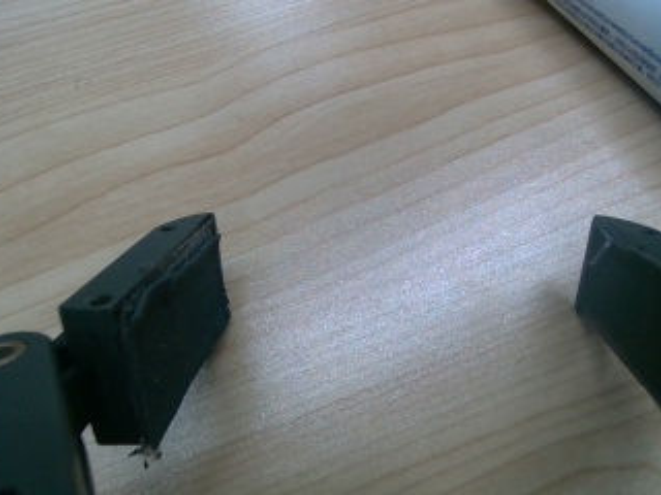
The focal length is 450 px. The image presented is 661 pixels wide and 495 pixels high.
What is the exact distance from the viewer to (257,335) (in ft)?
0.344

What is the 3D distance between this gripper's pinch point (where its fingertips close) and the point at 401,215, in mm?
11

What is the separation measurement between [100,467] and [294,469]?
39 mm

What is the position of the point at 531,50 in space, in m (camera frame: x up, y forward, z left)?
(0.062, 0.134, -0.063)

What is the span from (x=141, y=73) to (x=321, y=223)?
75mm

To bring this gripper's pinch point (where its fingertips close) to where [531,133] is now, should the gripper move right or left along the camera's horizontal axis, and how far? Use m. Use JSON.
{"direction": "right", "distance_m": 0.036}

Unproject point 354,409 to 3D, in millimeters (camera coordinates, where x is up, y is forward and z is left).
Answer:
(-35, 96, -5)

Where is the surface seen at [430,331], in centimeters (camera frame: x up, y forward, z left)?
(-1.9, 10.2, -2.3)

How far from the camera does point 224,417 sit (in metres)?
0.098

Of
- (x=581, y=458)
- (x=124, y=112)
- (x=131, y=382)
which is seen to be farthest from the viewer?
(x=124, y=112)

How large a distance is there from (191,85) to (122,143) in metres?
0.026

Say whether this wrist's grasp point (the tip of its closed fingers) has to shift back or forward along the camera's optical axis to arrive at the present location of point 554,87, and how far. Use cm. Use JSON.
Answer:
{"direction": "forward", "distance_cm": 1.8}

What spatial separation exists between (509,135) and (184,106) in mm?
93

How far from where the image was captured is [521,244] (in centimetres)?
10.9

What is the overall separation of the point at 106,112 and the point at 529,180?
0.120m

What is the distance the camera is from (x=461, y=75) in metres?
0.132

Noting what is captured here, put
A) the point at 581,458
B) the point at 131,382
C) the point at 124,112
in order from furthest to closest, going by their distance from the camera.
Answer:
the point at 124,112, the point at 581,458, the point at 131,382

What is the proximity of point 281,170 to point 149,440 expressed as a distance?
7.3 centimetres

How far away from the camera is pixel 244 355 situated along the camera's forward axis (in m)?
0.103

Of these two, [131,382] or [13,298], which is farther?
[13,298]

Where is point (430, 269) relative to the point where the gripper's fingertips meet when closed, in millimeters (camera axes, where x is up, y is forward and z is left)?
(-3, -2, -4)

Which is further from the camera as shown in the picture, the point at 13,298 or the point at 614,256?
the point at 13,298

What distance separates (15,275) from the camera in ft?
0.378

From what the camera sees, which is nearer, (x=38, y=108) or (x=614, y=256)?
(x=614, y=256)

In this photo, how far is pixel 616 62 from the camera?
4.91 inches

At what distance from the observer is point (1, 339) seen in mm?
67

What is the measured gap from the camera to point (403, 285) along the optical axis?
0.351 feet
